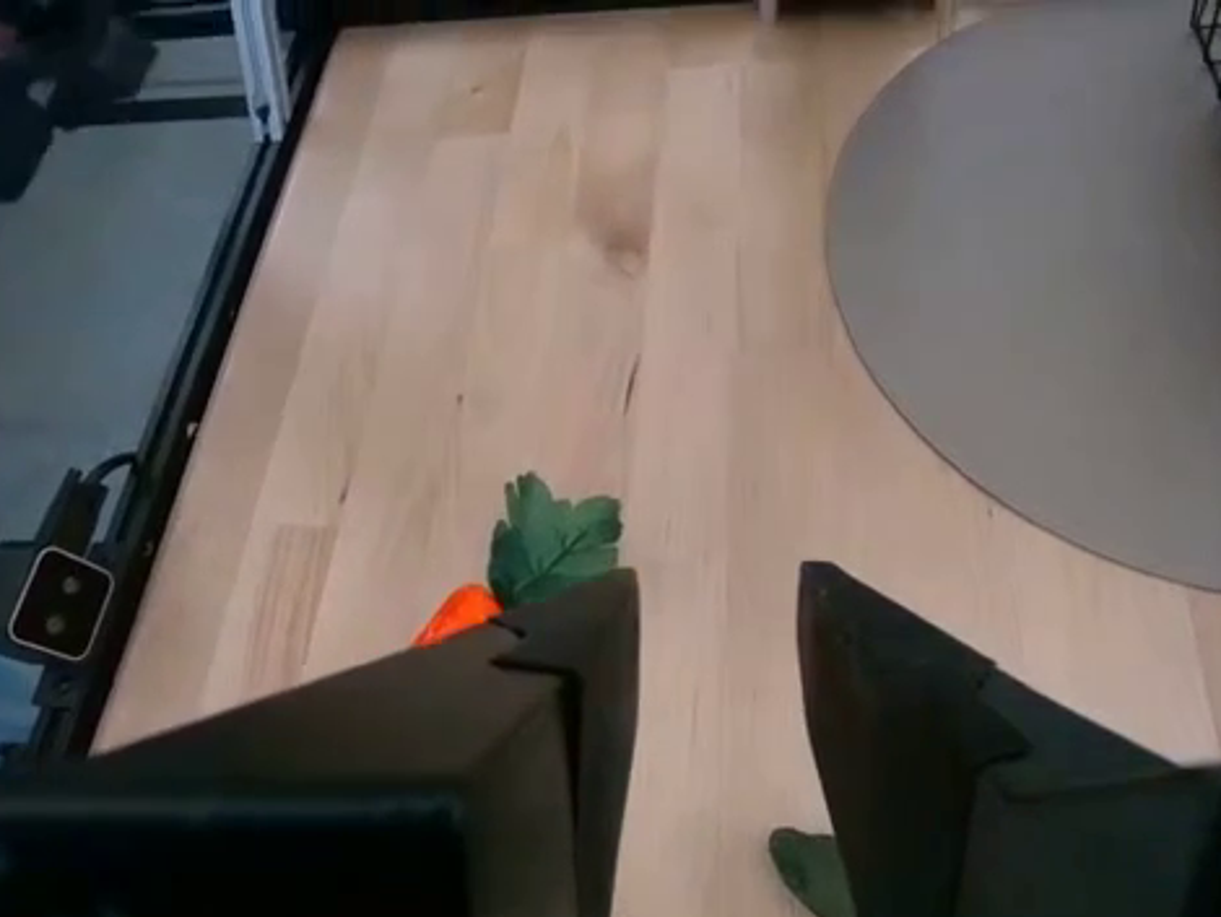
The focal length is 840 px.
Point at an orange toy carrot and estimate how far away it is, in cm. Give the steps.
Position in the image: (476, 596)
Opposite edges: (423, 629), (493, 594)
Size in pixels = sqrt((493 - 423)^2 + (629 - 594)^2) = 78 px
Physical size: about 3.1 cm
Distance = focal length * physical size / size in pixels = 840 * 3.1 / 78 = 33.4 cm
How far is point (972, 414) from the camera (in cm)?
38.7
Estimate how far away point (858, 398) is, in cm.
40.0
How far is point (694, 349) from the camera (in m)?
0.42
